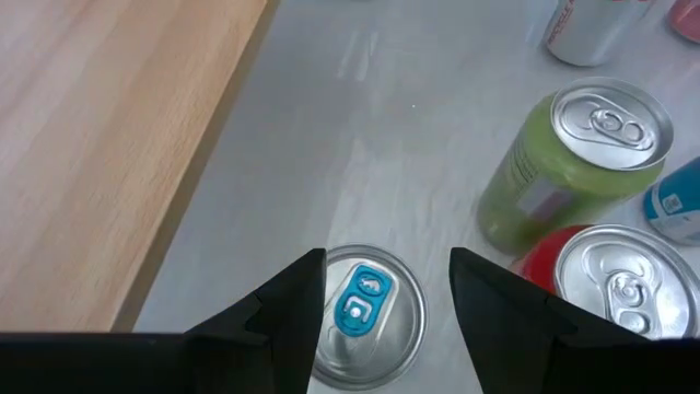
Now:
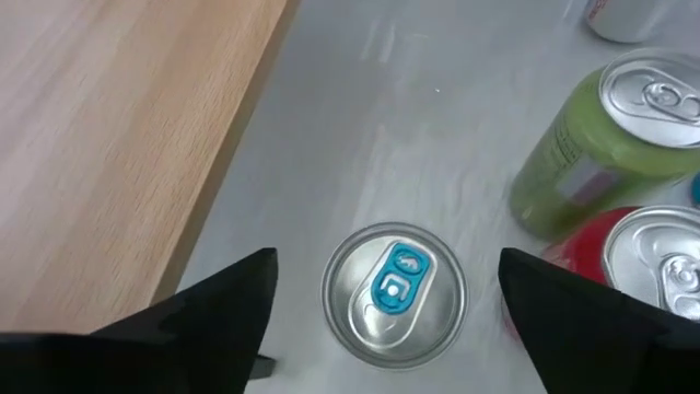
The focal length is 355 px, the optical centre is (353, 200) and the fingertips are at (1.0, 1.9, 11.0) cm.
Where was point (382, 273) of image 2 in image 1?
[345, 296]
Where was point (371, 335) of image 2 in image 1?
[334, 358]
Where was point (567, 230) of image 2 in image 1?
[528, 245]
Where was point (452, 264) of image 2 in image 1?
[412, 285]
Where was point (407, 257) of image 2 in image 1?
[369, 279]
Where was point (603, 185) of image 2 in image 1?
[558, 204]
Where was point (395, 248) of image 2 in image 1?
[358, 271]
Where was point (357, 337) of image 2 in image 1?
[321, 360]
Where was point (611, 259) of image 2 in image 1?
[563, 276]
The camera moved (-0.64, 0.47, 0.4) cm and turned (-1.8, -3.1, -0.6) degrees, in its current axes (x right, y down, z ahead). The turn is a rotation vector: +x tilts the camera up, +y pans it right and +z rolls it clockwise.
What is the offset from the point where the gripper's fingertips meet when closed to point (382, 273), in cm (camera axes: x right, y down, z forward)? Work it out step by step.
Same point in image 1: (345, 296)
Lens distortion: small
Corrected for the turn = (345, 296) rotated by (1.8, 3.1, 0.6) degrees = (363, 284)
Parallax in x = 363 - 382 = -19 px
Pixels from centre = 363 - 353 = 10 px
Depth = (focal length × move right - pixels from centre × move ahead) / parallax = (355 × (-0.64) - 10 × 0.4) / (-19) = (-227.2 - 4) / (-19) = -231.2 / (-19) = 12.2 cm
Right of the camera = (x - centre x) × depth / focal length = (382 - 353) × 12.2 / 355 = 1.0 cm
Down from the camera = (y - centre y) × depth / focal length = (273 - 200) × 12.2 / 355 = 2.5 cm
Offset = (right, down, depth) - fingertips = (1.0, 2.5, 12.2) - (1.0, 1.9, 11.0) = (0.0, 0.6, 1.2) cm
Between the fingers? maybe
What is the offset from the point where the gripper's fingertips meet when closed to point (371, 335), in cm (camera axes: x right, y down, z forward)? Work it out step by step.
Same point in image 1: (334, 358)
Lens distortion: small
Corrected for the turn = (334, 358) rotated by (1.8, 3.1, 0.6) degrees = (352, 344)
Parallax in x = 352 - 371 = -19 px
Pixels from centre = 352 - 353 = -1 px
Depth = (focal length × move right - pixels from centre × move ahead) / parallax = (355 × (-0.64) - (-1) × 0.4) / (-19) = (-227.2 - (-0.4)) / (-19) = -226.8 / (-19) = 11.9 cm
Right of the camera = (x - centre x) × depth / focal length = (371 - 353) × 11.9 / 355 = 0.6 cm
Down from the camera = (y - centre y) × depth / focal length = (335 - 200) × 11.9 / 355 = 4.5 cm
Offset = (right, down, depth) - fingertips = (0.6, 4.5, 11.9) - (1.0, 1.9, 11.0) = (-0.4, 2.6, 0.9) cm
Between the fingers? no
